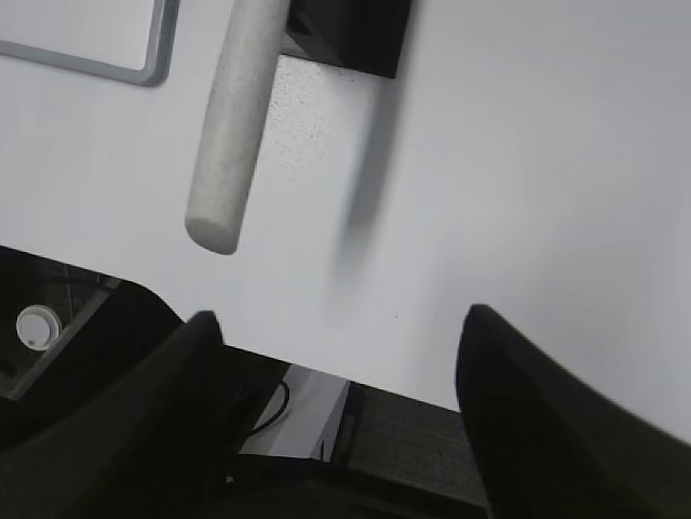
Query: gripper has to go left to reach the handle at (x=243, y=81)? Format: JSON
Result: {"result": true}
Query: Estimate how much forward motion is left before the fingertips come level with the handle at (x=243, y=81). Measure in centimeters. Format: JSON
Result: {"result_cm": 8.0}
